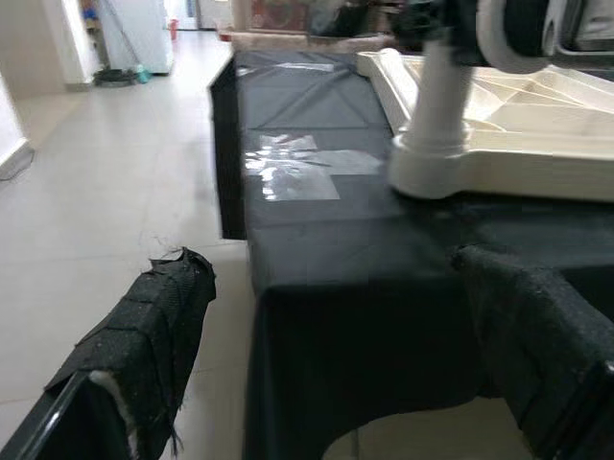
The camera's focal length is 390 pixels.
measured distance the surface at (519,50) to the round socket at (432,172): 4.0 inches
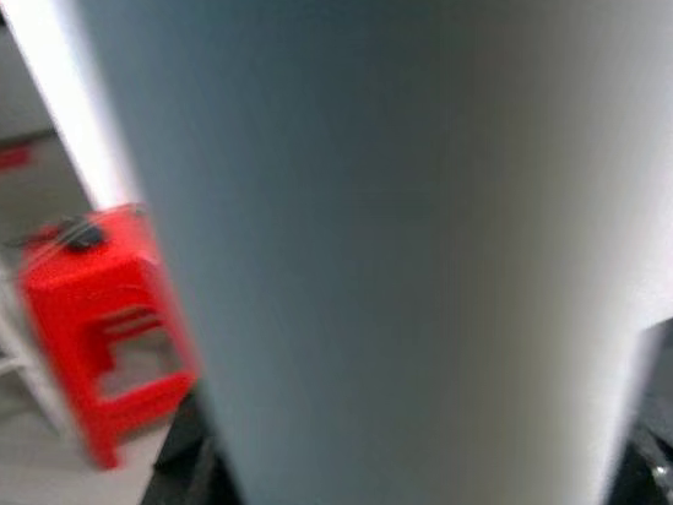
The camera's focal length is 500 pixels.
measured distance the surface at (275,227) to the leg at (389,228): 0.4 inches
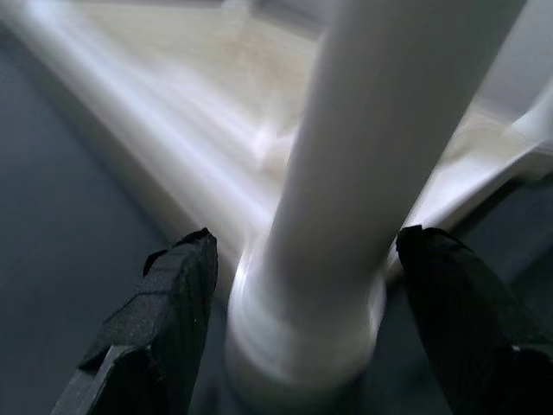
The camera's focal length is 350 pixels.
measured distance the surface at (339,194) to the surface at (314,140): 0.5 inches
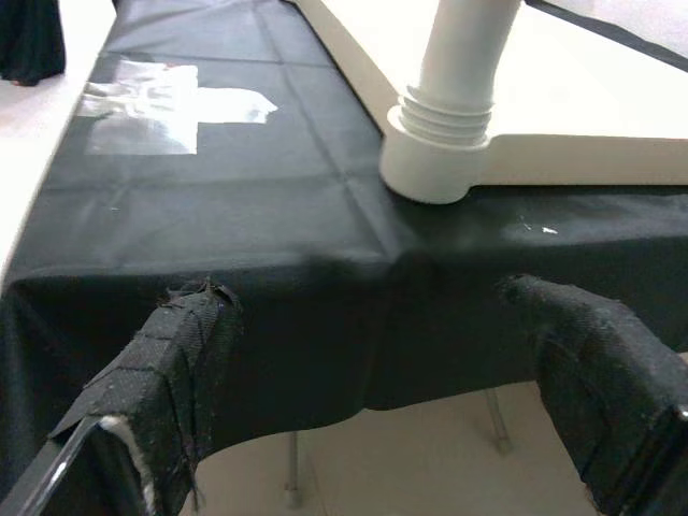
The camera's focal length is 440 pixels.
measured distance the surface at (424,156) to the ribbed collar at (442,119): 0.8 inches
